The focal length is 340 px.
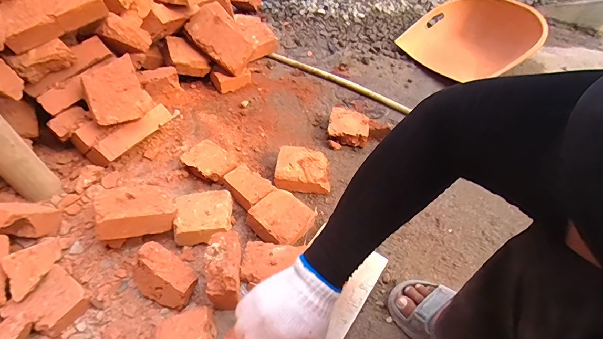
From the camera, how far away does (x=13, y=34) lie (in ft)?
2.10

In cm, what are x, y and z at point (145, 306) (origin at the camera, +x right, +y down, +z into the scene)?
(-28.2, 24.8, 61.7)

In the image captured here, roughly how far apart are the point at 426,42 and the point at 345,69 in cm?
40.9

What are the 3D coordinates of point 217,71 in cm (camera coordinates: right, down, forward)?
(-25.7, -30.1, 104.4)

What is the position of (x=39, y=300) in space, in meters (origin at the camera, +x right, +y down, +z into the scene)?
(-0.441, 0.220, 0.571)

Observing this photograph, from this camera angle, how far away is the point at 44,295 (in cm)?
57.7

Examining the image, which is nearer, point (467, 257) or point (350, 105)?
point (467, 257)

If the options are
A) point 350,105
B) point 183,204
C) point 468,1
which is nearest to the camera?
point 183,204

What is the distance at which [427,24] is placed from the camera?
1.36 m

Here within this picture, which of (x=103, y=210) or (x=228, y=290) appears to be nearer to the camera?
(x=228, y=290)

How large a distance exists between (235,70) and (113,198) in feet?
1.74

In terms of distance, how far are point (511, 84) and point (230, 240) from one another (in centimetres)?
47.1

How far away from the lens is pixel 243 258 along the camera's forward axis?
0.64m

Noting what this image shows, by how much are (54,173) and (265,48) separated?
28.74 inches

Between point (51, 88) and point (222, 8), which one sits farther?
point (222, 8)

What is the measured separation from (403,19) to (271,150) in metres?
0.89

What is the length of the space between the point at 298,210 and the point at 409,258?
258 millimetres

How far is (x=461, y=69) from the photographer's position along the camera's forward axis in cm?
136.5

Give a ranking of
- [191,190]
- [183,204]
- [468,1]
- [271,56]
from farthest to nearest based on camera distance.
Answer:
[468,1], [271,56], [191,190], [183,204]

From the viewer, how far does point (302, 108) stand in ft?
3.43

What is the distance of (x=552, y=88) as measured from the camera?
27.1 centimetres

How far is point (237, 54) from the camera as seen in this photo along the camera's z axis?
100.0 centimetres

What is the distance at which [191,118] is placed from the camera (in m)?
0.98
